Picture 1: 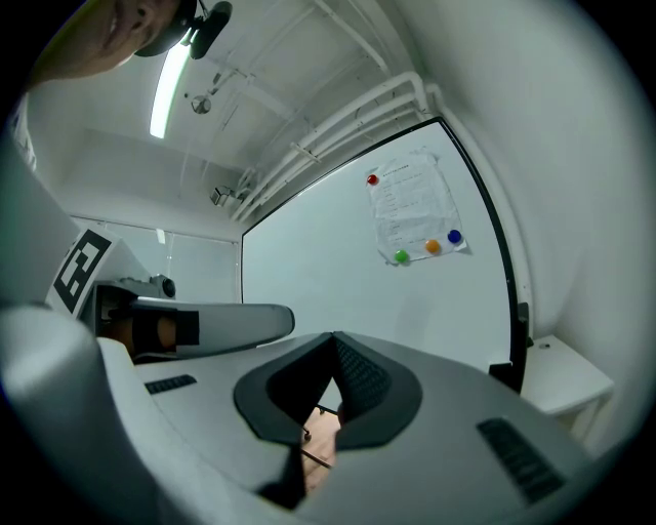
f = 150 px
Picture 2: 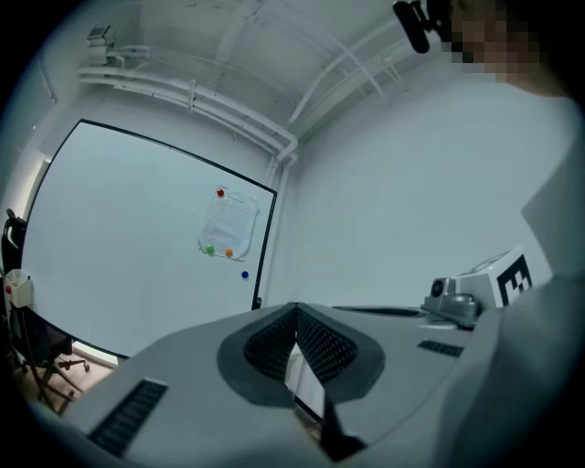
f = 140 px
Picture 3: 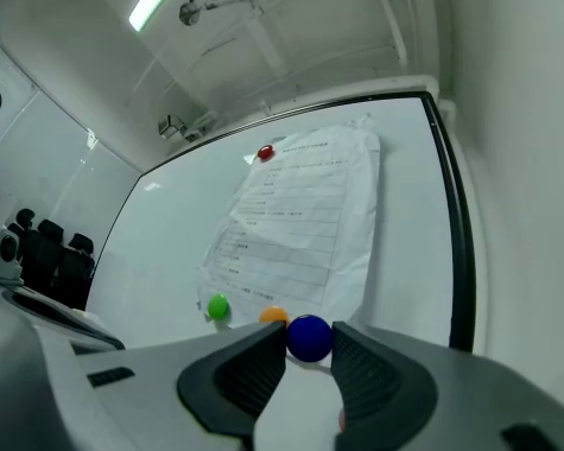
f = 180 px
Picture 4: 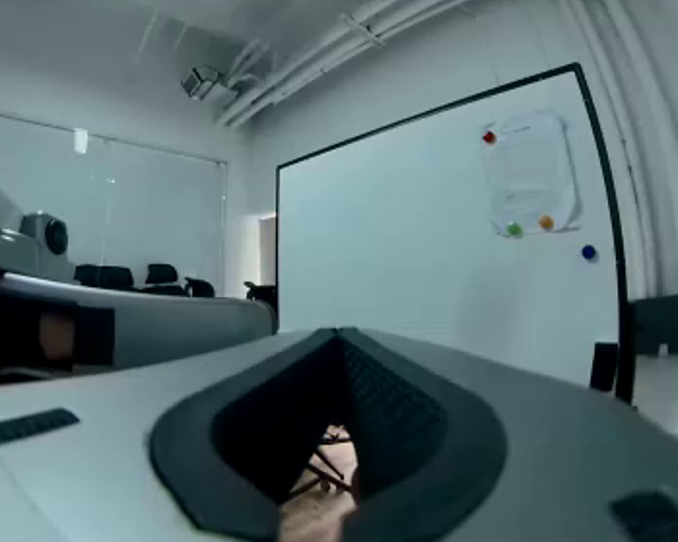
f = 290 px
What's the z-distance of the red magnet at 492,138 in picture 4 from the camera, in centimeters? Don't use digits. Sixty-six centimetres
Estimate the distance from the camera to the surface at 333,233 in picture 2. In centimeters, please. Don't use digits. One hundred twenty-one centimetres
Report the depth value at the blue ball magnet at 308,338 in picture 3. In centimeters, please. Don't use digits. Ten centimetres
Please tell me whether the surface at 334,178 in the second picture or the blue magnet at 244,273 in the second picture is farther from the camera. The surface at 334,178 in the second picture
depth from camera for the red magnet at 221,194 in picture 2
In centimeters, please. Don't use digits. Fifty-five centimetres
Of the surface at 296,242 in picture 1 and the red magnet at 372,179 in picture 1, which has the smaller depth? The red magnet at 372,179 in picture 1
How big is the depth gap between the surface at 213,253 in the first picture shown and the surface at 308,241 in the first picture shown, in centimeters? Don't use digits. One hundred seventy-six centimetres
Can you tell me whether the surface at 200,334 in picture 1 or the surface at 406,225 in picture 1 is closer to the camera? The surface at 200,334 in picture 1
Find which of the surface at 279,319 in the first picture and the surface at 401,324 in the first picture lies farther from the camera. The surface at 401,324 in the first picture
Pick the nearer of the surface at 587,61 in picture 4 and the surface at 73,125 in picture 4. The surface at 587,61 in picture 4
